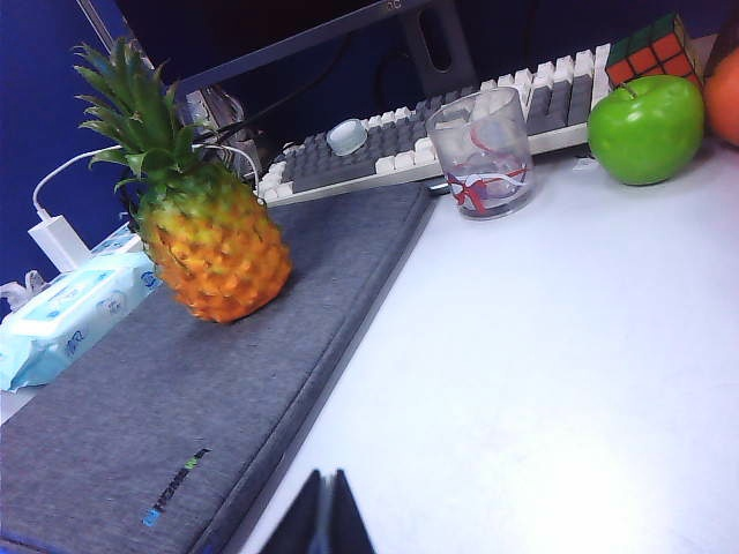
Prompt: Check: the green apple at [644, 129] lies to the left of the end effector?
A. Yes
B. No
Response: B.

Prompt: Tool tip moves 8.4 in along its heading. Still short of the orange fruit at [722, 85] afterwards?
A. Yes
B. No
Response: A.

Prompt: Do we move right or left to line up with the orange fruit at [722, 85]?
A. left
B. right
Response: B.

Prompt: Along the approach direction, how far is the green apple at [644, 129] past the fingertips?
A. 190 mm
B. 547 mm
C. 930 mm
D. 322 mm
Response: D.

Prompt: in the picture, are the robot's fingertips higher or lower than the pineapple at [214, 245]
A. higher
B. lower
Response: B.

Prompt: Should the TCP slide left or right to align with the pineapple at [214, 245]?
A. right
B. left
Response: B.

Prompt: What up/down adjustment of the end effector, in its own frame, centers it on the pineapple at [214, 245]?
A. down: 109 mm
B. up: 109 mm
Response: A.

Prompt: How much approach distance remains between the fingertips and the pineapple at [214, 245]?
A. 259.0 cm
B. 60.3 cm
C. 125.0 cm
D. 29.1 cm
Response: D.

